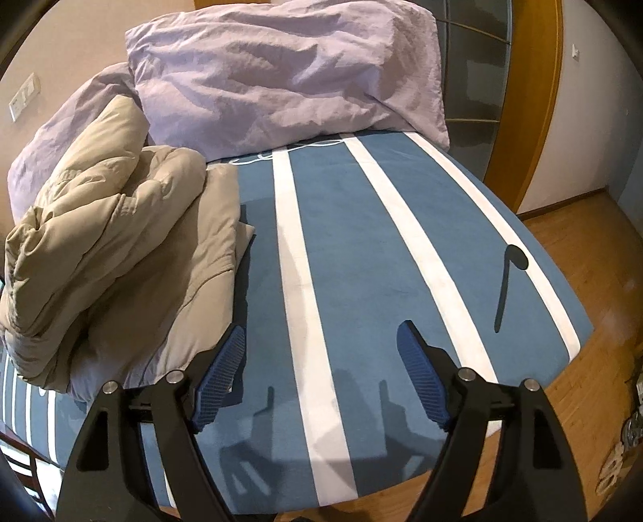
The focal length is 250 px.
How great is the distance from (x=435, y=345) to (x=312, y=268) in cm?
13.5

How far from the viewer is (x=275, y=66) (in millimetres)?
321

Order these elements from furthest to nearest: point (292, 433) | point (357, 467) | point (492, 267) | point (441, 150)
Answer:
point (441, 150)
point (492, 267)
point (292, 433)
point (357, 467)

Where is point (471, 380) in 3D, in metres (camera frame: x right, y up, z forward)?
(0.050, -0.040, 0.064)

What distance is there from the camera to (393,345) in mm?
186

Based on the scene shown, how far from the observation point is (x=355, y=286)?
22.4 cm

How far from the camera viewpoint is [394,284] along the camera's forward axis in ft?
0.725

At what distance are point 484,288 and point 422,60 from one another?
1.542 ft

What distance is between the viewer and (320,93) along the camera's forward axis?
0.371m

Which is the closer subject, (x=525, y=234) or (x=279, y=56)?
(x=525, y=234)

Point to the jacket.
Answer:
[117, 249]

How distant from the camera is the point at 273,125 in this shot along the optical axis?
1.229 ft

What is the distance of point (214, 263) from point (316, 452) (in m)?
0.161

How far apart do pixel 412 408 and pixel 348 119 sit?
0.440 meters

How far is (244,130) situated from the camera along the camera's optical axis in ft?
1.225

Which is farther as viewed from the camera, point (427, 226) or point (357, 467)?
point (427, 226)

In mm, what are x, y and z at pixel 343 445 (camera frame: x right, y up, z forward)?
(16, -132, 141)

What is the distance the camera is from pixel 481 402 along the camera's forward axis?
54 millimetres

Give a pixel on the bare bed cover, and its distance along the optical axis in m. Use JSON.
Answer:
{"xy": [362, 249], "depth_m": 0.251}
